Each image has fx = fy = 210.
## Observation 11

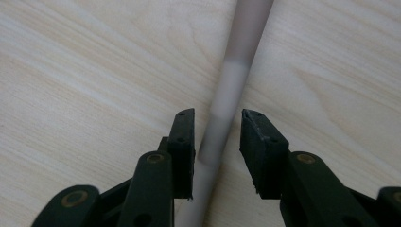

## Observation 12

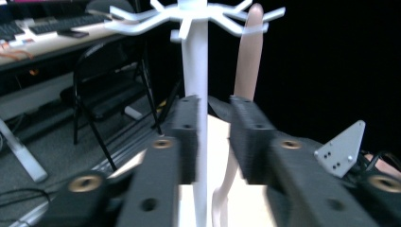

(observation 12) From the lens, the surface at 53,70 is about 1.465 m away.
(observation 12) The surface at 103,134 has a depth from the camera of 1.558 m.
